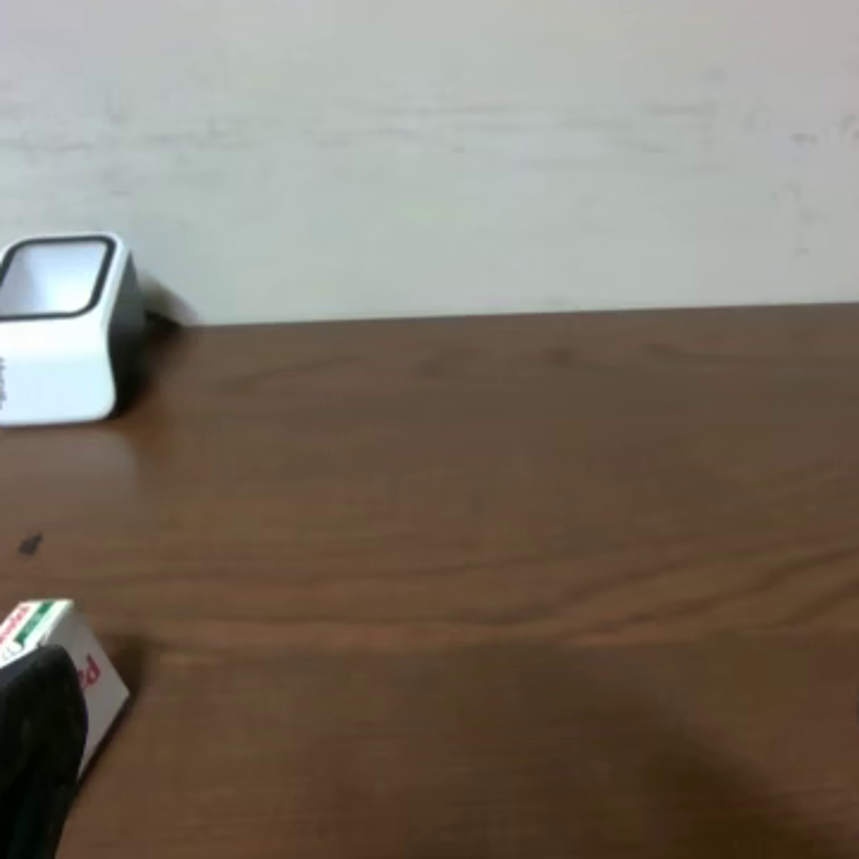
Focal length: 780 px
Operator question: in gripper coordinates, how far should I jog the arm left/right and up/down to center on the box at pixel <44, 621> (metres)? 0.143 m to the left, 0.099 m down
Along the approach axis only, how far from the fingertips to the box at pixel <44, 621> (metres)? 0.139 m
